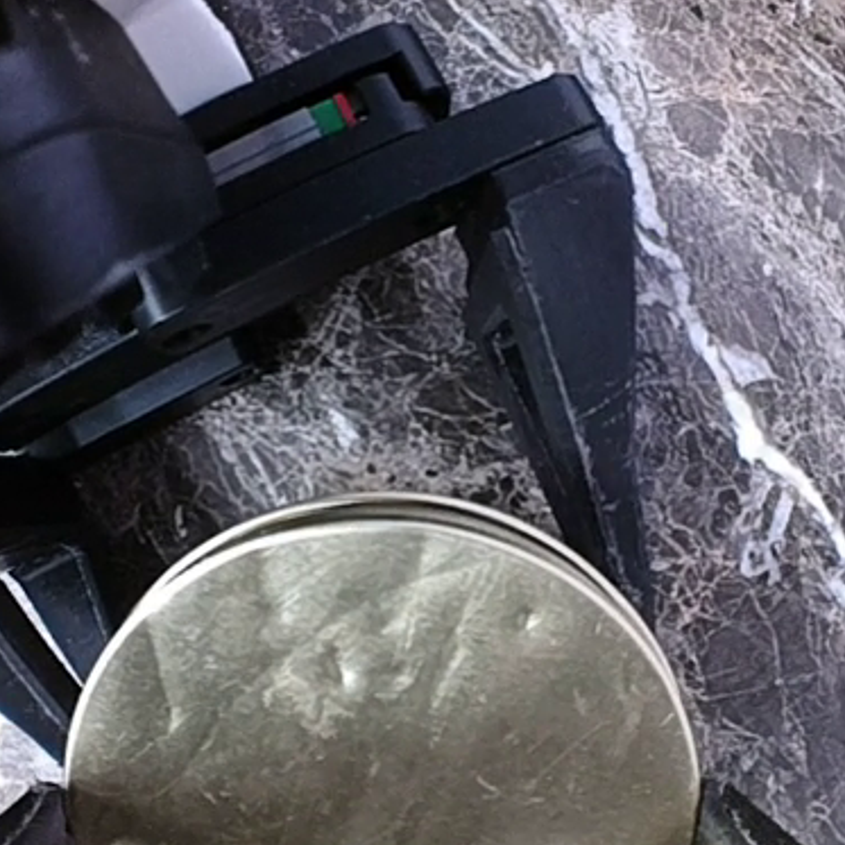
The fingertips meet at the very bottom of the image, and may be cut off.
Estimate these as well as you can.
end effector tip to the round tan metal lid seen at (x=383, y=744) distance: 18 millimeters.
